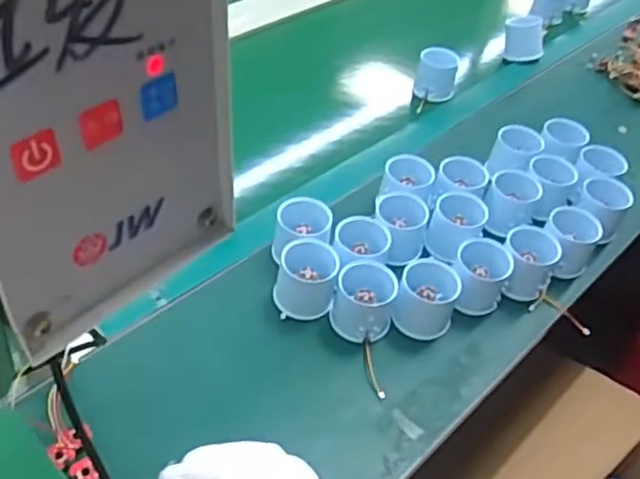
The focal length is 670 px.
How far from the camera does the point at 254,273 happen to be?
0.638m

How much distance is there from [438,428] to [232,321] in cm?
20.9

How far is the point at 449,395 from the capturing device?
22.07 inches

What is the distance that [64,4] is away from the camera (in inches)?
5.83

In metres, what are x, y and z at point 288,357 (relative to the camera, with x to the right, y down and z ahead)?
(-0.028, 0.106, 0.601)

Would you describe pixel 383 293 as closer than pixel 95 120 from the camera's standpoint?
No

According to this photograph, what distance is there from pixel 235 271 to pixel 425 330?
186 mm

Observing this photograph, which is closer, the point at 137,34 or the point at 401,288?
the point at 137,34

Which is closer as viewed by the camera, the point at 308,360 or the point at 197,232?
the point at 197,232

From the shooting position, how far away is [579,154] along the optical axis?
0.758 m

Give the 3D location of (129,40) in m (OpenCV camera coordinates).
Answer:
(-0.048, -0.050, 0.166)

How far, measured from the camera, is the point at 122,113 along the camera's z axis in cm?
17.8

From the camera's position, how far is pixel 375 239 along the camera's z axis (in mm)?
625

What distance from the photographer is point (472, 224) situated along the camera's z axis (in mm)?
664

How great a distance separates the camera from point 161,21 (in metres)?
0.170

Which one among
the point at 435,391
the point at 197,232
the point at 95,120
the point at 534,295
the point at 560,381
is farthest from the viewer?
the point at 560,381

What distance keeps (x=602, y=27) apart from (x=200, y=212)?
3.546 ft

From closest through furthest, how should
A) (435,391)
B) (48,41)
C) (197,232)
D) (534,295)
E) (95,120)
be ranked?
(48,41), (95,120), (197,232), (435,391), (534,295)

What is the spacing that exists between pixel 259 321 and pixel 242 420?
0.090 m

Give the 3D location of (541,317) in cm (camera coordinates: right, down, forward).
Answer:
(21.3, 7.5, 64.2)

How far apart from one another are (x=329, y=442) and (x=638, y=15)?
97.9 centimetres

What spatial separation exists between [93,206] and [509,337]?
512 millimetres

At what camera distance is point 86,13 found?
6.04 inches
